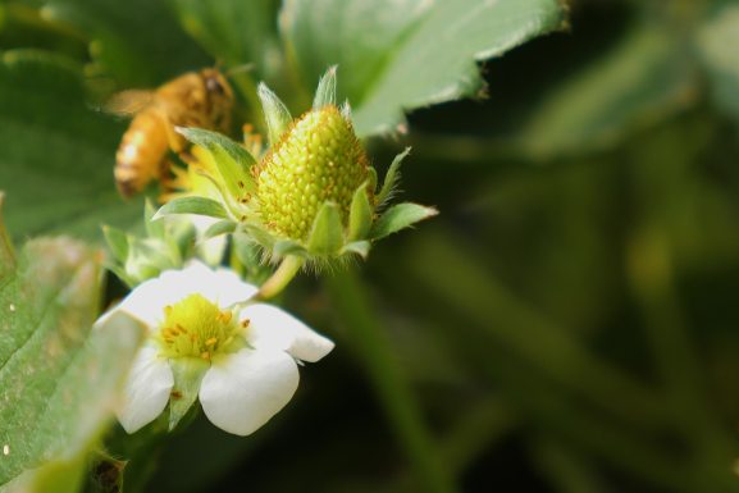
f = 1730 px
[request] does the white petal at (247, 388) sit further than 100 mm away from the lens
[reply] yep
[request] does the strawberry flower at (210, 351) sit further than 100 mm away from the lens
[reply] yep
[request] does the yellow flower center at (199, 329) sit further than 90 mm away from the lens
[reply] yep
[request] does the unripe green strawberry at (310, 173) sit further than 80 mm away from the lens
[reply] yep
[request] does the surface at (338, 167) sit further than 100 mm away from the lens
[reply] yep
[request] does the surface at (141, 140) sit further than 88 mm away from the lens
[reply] yep
